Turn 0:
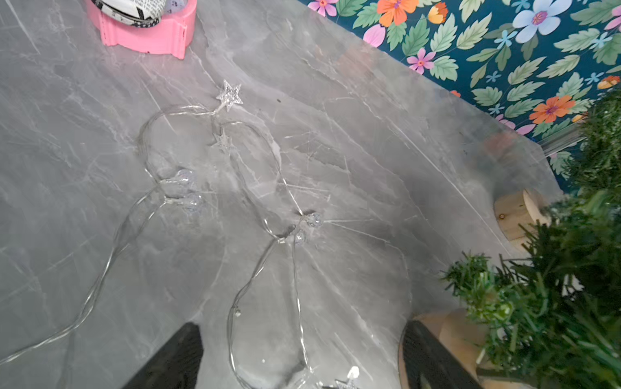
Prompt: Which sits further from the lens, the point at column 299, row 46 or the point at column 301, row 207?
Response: The point at column 299, row 46.

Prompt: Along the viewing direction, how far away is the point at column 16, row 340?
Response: 16.7 centimetres.

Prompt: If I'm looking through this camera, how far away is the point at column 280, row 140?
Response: 32.6 centimetres.

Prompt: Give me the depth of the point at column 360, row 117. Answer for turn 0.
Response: 42.2 centimetres.

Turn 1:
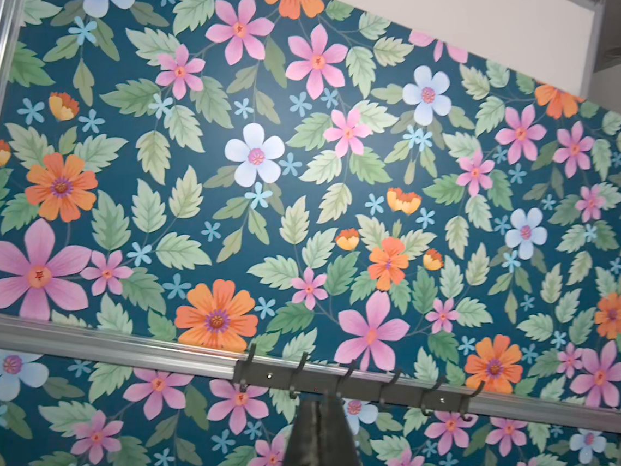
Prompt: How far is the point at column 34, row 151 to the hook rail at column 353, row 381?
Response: 55.9 centimetres.

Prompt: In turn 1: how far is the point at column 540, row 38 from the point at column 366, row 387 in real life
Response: 76.9 centimetres.

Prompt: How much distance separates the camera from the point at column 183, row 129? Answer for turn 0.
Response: 27.2 centimetres.

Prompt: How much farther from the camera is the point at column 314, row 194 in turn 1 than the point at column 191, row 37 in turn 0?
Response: 27.0 centimetres.

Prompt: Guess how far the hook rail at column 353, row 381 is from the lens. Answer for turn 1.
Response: 59.9 centimetres.

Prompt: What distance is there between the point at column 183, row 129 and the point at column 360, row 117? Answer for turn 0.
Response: 25.9 centimetres.

